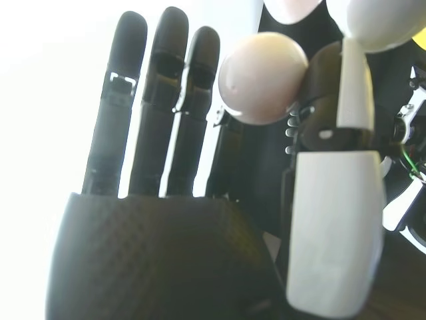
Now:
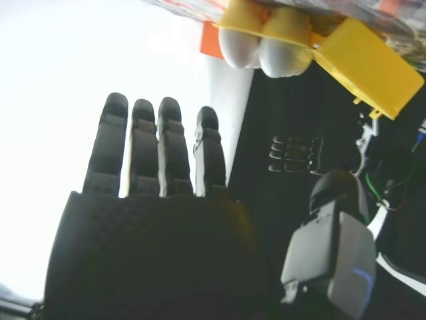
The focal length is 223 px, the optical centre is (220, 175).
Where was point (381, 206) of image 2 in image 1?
[415, 179]
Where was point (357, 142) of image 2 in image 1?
[403, 109]
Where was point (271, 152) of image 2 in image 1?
[288, 129]
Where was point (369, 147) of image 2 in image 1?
[416, 115]
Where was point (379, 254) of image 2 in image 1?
[406, 227]
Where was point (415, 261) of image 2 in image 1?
out of view
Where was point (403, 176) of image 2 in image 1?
out of view
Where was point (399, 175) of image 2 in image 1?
out of view
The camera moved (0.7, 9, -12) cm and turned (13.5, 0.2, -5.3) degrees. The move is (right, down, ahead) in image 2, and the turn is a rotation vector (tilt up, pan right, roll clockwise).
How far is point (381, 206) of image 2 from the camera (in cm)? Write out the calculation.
Match in image 1: (415, 179)
Lens distortion: too large to triangulate
Depth ≈ 64.4 cm
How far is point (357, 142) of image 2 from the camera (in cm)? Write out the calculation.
Match in image 1: (403, 109)
Lens distortion: too large to triangulate
Depth ≈ 55.5 cm
